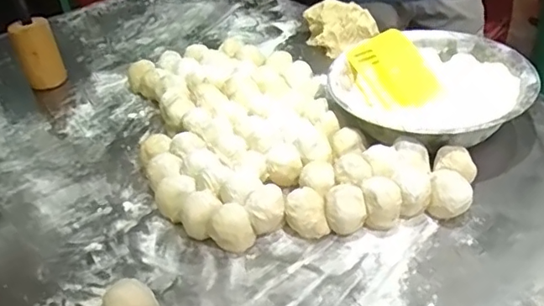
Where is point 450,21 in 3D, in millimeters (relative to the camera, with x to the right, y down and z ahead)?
(413, -304, 1275)

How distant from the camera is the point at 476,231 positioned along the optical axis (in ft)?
2.071

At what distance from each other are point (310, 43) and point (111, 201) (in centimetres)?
49.5

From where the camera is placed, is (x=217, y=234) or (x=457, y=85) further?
(x=457, y=85)

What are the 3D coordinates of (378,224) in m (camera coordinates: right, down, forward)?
(0.124, 0.083, 0.640)

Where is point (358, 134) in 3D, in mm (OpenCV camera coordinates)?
(115, -25, 732)

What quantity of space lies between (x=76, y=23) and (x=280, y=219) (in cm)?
84.8

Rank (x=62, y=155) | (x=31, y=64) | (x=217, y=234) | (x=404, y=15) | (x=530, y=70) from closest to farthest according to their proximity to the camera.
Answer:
(x=217, y=234) → (x=530, y=70) → (x=62, y=155) → (x=31, y=64) → (x=404, y=15)

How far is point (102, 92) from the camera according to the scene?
98.7 cm

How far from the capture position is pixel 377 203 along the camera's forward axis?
2.061 ft

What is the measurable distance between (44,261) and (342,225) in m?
0.369

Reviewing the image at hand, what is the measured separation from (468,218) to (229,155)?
0.309m

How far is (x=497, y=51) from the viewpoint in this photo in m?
0.820

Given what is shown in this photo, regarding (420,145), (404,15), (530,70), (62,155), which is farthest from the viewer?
(404,15)

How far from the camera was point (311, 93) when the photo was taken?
0.836m

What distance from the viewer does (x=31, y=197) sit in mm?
771

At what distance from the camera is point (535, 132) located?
0.762 meters

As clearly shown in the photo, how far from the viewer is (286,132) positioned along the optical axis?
29.78 inches

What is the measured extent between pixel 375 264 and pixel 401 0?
78.3 centimetres

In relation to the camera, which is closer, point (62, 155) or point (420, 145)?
point (420, 145)

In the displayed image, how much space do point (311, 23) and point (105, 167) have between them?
485 mm

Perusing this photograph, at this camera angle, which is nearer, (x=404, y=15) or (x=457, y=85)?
(x=457, y=85)

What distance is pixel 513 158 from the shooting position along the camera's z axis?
0.727 m
